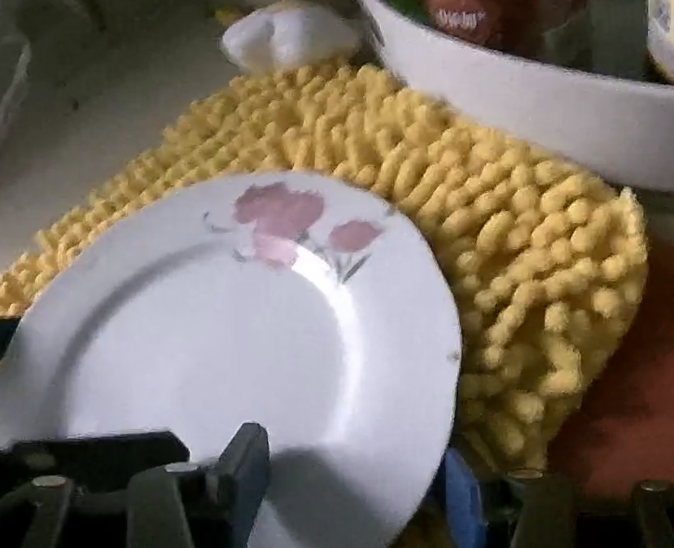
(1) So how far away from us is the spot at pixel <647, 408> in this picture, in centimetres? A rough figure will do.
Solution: 16 cm
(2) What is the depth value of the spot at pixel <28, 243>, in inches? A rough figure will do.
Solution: 12 in
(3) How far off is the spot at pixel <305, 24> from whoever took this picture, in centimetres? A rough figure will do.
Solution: 27 cm
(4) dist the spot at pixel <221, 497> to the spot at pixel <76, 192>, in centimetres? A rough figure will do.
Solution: 27 cm
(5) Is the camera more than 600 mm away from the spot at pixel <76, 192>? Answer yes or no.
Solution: no
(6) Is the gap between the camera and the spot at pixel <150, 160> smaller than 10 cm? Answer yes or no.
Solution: no
